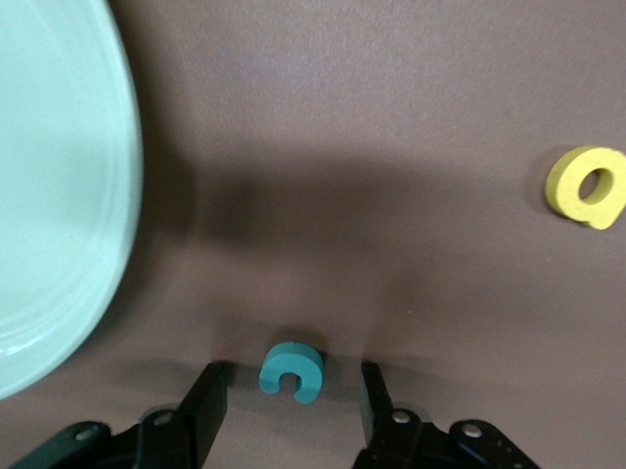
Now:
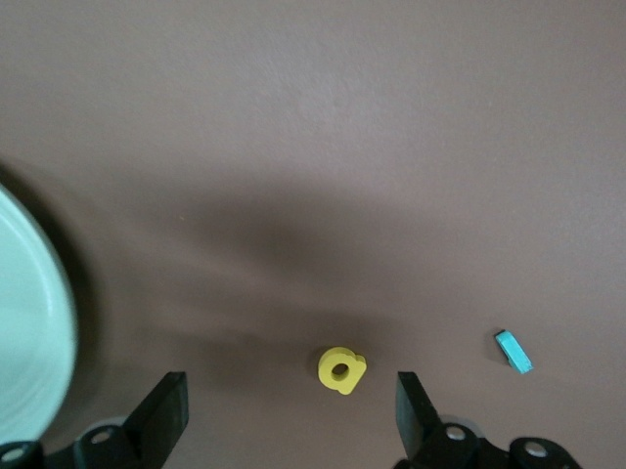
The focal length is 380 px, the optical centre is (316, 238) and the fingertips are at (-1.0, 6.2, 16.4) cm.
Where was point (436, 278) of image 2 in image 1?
out of view
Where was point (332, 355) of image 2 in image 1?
[583, 155]
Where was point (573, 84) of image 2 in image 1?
out of view
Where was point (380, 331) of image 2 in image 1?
out of view
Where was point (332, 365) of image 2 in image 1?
[582, 173]
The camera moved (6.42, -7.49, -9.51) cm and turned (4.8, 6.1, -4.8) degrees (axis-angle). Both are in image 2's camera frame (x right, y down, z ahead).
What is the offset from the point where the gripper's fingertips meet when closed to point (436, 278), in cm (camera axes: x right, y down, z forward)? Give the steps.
In image 1: out of view, so can't triangulate
Depth by eye ≈ 21.9 cm
Right of the camera = (x - centre x) · depth / focal length = (436 - 316) · 21.9 / 380 = 6.9 cm
Down from the camera = (y - centre y) · depth / focal length = (278 - 238) · 21.9 / 380 = 2.3 cm
Offset = (right, down, depth) - fingertips = (6.9, 2.3, 21.9) - (-1.0, 6.2, 16.4) = (7.9, -3.9, 5.5) cm
Would the fingertips close on that exact spot? no
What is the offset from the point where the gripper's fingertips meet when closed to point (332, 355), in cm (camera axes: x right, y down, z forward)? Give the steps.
In image 1: (583, 155)
Lens distortion: small
Without the rotation = (583, 155) rotated by (-4.8, -6.1, 4.8) degrees = (528, 211)
Shift in x = 528 - 332 = 196 px
Pixels from centre = 528 - 316 = 212 px
Depth = (focal length · move right - pixels from centre · move ahead) / shift = (380 · 6.42 - 212 · (-9.51)) / 196 = (2439.6 - (-2016.12)) / 196 = 4455.72 / 196 = 22.7 cm
Right of the camera = (x - centre x) · depth / focal length = (332 - 316) · 22.7 / 380 = 1.0 cm
Down from the camera = (y - centre y) · depth / focal length = (355 - 238) · 22.7 / 380 = 7.0 cm
Offset = (right, down, depth) - fingertips = (1.0, 7.0, 22.7) - (-1.0, 6.2, 16.4) = (2.0, 0.8, 6.3) cm
Would the fingertips close on that exact spot? no
